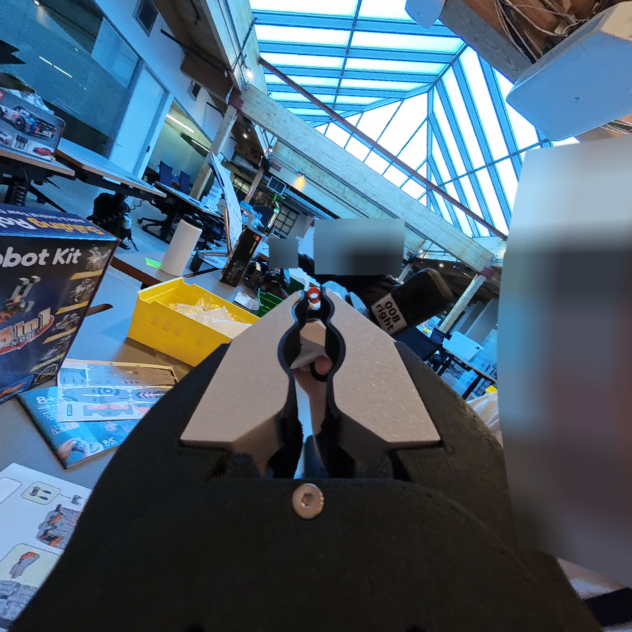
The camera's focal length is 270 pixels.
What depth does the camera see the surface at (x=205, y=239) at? The camera is separated from the surface at (x=205, y=239) by 4.814 metres.
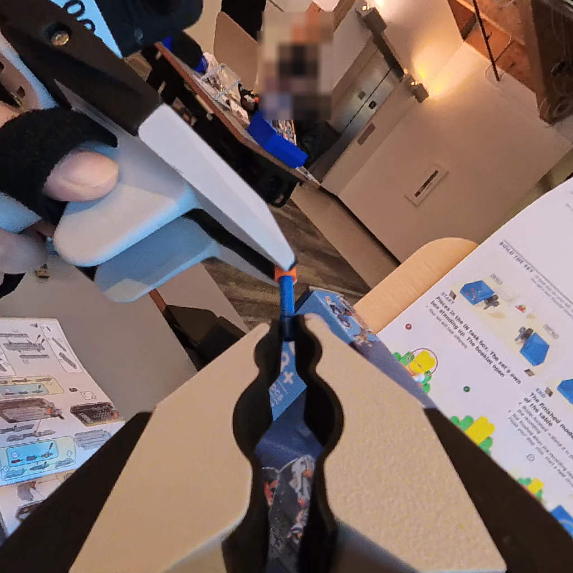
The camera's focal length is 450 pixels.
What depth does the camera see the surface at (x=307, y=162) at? The camera is separated from the surface at (x=307, y=162) by 3.194 metres.
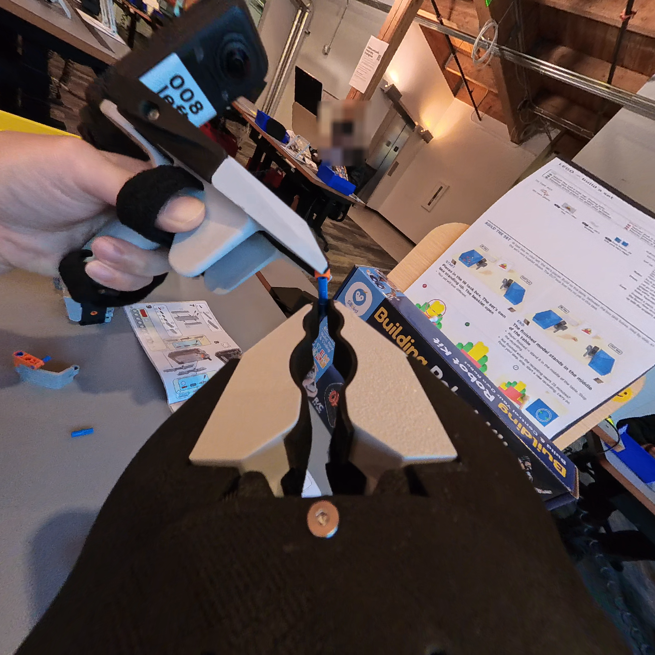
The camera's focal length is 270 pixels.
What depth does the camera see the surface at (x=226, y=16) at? The camera is separated from the surface at (x=226, y=16) by 0.154 metres.
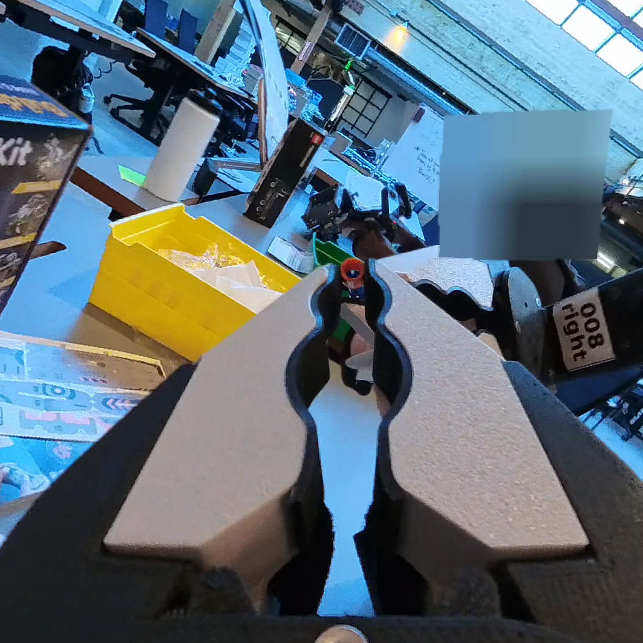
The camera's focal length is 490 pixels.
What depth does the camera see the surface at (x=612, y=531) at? The camera is separated from the surface at (x=612, y=531) by 0.063 metres.
